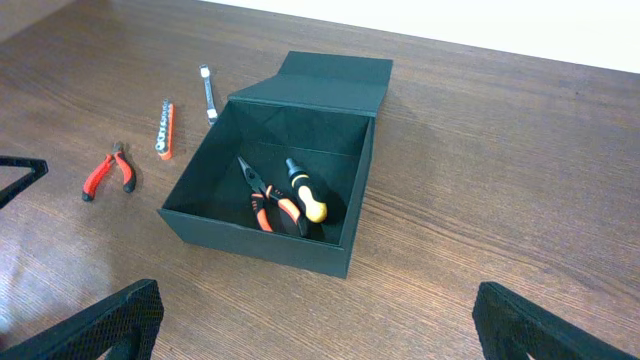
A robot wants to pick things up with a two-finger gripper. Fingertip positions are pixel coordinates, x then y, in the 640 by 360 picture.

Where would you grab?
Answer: [[152, 134], [185, 130]]

